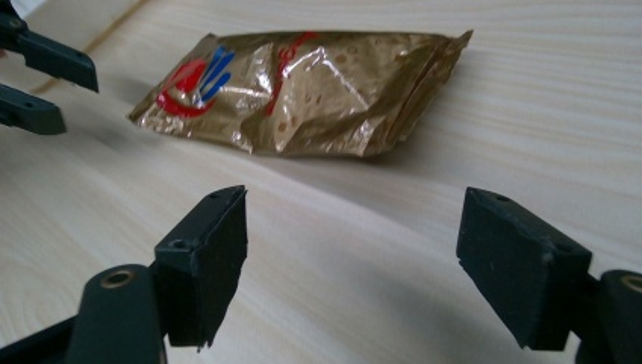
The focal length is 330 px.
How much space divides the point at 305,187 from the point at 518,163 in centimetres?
10.0

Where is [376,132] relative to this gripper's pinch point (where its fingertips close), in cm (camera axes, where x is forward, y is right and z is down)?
(3.4, 1.6, -2.8)

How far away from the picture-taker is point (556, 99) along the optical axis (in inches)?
6.17

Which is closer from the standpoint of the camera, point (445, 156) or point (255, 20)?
point (445, 156)

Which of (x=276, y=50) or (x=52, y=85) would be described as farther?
(x=52, y=85)

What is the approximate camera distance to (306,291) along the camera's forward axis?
0.473 feet

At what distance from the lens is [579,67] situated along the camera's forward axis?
0.16 m

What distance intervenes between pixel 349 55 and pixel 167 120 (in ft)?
0.41

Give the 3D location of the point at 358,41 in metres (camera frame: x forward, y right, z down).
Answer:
(0.182, 0.021, -0.078)

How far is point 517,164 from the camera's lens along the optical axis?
5.75 inches

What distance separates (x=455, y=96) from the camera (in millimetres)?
174

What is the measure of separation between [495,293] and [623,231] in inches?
3.24

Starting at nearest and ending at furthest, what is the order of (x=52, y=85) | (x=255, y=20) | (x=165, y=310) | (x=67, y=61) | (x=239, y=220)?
(x=165, y=310), (x=239, y=220), (x=67, y=61), (x=255, y=20), (x=52, y=85)

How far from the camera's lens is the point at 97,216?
0.676ft

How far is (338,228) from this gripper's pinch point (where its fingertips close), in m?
0.04

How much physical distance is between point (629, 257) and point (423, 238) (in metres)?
0.07

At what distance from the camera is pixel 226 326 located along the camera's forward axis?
147 mm

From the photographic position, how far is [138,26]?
0.32m

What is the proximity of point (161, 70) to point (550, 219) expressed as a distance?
0.28 m

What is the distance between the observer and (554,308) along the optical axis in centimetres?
6.6

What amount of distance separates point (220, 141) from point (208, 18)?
153 millimetres

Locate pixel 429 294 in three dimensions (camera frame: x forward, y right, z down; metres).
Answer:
(0.129, 0.043, 0.045)

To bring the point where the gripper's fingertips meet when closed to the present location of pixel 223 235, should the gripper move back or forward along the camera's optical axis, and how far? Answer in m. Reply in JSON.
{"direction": "back", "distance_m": 0.035}

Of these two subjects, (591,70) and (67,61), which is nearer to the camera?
(591,70)

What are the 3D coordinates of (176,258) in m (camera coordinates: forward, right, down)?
(0.064, -0.028, 0.015)

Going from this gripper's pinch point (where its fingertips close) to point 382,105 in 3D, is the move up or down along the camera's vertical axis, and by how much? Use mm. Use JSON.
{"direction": "up", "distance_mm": 43}

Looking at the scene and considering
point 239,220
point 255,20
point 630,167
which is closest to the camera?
point 239,220
